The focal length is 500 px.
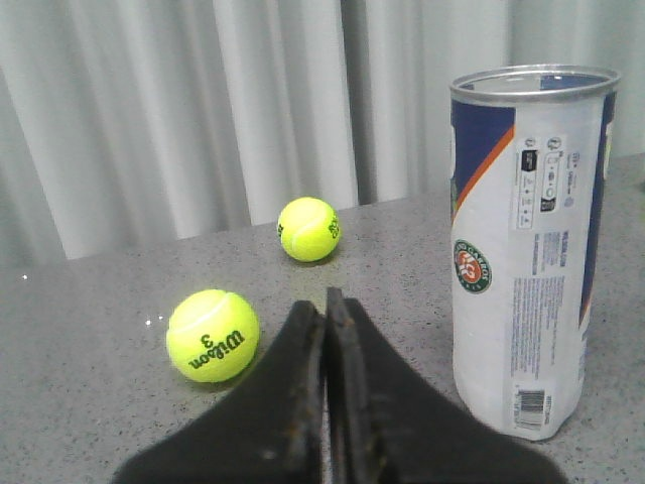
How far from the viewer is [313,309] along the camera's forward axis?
0.108 metres

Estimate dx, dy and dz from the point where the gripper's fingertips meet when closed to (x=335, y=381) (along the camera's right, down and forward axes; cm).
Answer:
(0.3, -0.1, -1.7)

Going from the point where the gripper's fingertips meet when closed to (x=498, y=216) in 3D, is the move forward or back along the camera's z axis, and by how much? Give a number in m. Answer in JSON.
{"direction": "forward", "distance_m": 0.125}

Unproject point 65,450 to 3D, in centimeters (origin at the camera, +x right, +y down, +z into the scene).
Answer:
(-16.9, 14.9, 32.8)

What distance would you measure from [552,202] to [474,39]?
431mm

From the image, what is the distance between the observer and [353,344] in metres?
0.090

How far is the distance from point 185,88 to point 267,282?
0.245 m

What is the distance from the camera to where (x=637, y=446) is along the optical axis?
0.285 meters

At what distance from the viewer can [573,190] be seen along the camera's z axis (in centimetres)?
23.0

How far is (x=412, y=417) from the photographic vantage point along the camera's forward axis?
66mm

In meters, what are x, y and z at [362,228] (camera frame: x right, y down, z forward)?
(0.047, 0.008, 0.588)

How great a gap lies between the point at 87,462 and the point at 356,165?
1.463ft

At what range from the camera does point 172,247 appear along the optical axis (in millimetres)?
596

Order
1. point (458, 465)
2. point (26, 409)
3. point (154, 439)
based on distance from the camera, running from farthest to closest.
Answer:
1. point (26, 409)
2. point (154, 439)
3. point (458, 465)

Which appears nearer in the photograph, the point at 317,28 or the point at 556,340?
the point at 556,340

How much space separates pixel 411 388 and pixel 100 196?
595 mm

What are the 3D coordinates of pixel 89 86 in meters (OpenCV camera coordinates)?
(-0.260, -0.151, 0.557)

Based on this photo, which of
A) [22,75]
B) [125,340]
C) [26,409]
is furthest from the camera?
[22,75]

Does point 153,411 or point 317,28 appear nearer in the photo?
point 153,411

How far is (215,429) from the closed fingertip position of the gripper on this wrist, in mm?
56

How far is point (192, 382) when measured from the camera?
0.374m

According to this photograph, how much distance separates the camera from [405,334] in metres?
0.400

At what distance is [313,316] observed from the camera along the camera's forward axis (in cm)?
10.2

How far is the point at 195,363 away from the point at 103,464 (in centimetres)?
7.9

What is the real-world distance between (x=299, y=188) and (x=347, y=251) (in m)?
0.148

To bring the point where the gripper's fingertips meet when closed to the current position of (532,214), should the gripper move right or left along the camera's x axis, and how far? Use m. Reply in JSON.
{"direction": "right", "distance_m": 0.099}

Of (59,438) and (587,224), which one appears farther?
(59,438)
